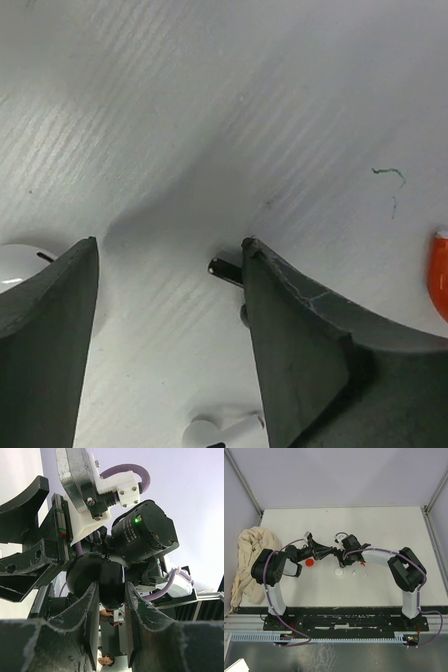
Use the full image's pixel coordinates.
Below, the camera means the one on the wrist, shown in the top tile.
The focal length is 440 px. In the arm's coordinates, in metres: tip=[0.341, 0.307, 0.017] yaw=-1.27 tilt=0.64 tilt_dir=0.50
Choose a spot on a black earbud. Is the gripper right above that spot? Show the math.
Black earbud: pixel (225, 267)
Going straight down, the gripper lands at: (172, 241)
Offset right in the image ≈ 0.018 m
Offset up in the image ≈ -0.009 m
Image right, in the arm's axes = (cos(yaw), sin(yaw)) = (cos(-1.27), sin(-1.27)) = (0.296, -0.955)
Image up, in the arm's axes = (-sin(yaw), cos(yaw)) = (0.955, 0.296)
Move = offset right · image right + offset up · image up = 0.018 · (0.296, -0.955) + (-0.009) · (0.955, 0.296) = (-0.003, -0.020) m
Target = tip + move = (0.341, 0.307) + (-0.003, -0.020) = (0.338, 0.287) m
Distance to move = √((-0.003)² + (-0.020)²) = 0.02022 m
Lined up (within 0.02 m)? 0.02022 ≥ 0.02, so no
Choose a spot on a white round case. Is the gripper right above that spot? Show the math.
White round case: pixel (6, 270)
Going straight down, the gripper lands at: (172, 241)
Offset right in the image ≈ -0.055 m
Offset up in the image ≈ -0.009 m
Image right, in the arm's axes = (cos(yaw), sin(yaw)) = (cos(-1.27), sin(-1.27)) = (0.296, -0.955)
Image up, in the arm's axes = (-sin(yaw), cos(yaw)) = (0.955, 0.296)
Move = offset right · image right + offset up · image up = -0.055 · (0.296, -0.955) + (-0.009) · (0.955, 0.296) = (-0.025, 0.050) m
Target = tip + move = (0.341, 0.307) + (-0.025, 0.050) = (0.316, 0.357) m
Distance to move = √((-0.025)² + 0.050²) = 0.056 m
Lined up (within 0.02 m)? 0.056 ≥ 0.02, so no
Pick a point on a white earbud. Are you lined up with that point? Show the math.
White earbud: pixel (212, 436)
Going straight down, the gripper lands at: (172, 241)
Offset right in the image ≈ 0.016 m
Offset up in the image ≈ -0.076 m
Image right, in the arm's axes = (cos(yaw), sin(yaw)) = (cos(-1.27), sin(-1.27)) = (0.296, -0.955)
Image up, in the arm's axes = (-sin(yaw), cos(yaw)) = (0.955, 0.296)
Move = offset right · image right + offset up · image up = 0.016 · (0.296, -0.955) + (-0.076) · (0.955, 0.296) = (-0.068, -0.038) m
Target = tip + move = (0.341, 0.307) + (-0.068, -0.038) = (0.273, 0.269) m
Distance to move = √((-0.068)² + (-0.038)²) = 0.078 m
Lined up (within 0.02 m)? 0.078 ≥ 0.02, so no
